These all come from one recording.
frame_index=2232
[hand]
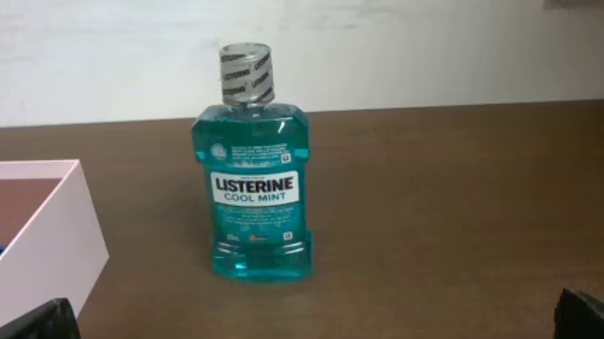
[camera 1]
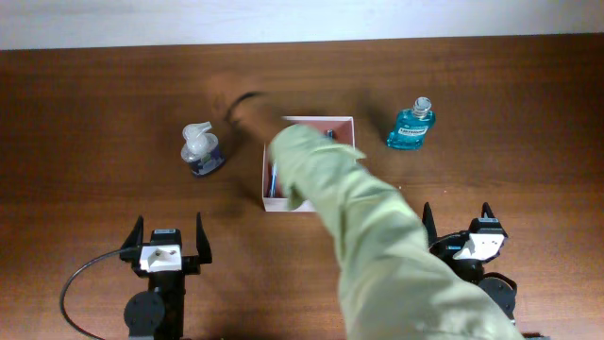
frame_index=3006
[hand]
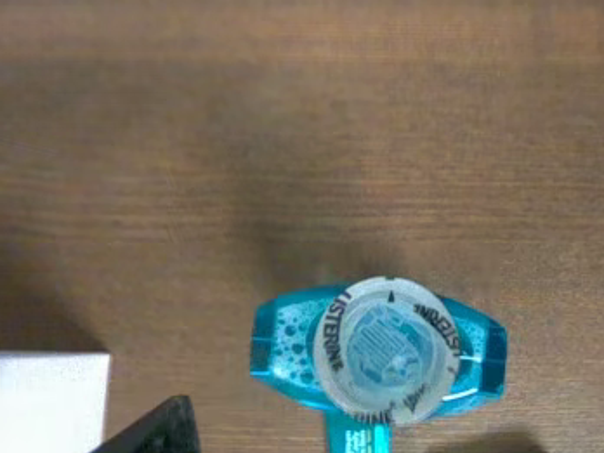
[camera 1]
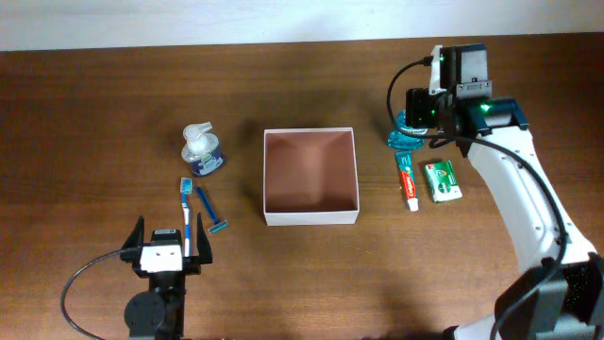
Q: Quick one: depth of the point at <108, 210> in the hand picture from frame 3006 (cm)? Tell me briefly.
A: 31.8 cm, roughly.
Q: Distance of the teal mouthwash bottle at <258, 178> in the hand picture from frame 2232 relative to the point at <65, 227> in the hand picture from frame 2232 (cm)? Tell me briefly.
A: approx 13.5 cm
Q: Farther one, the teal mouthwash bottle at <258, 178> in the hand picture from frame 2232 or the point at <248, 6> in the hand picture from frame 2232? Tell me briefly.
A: I think the point at <248, 6> in the hand picture from frame 2232.
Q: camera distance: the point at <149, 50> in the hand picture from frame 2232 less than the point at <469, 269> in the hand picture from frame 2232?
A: no
